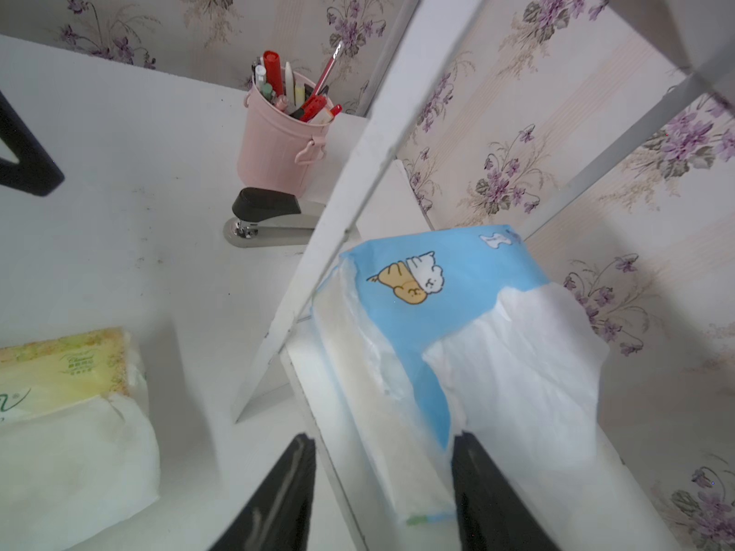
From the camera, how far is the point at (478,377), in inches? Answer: Roughly 4.7 inches
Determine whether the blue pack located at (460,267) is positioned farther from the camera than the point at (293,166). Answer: No
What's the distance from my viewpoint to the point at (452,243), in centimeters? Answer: Roughly 16.5 centimeters
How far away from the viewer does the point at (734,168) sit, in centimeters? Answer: Roughly 28.7 centimeters
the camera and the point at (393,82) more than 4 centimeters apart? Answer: Yes
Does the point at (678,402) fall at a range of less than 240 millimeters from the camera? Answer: No
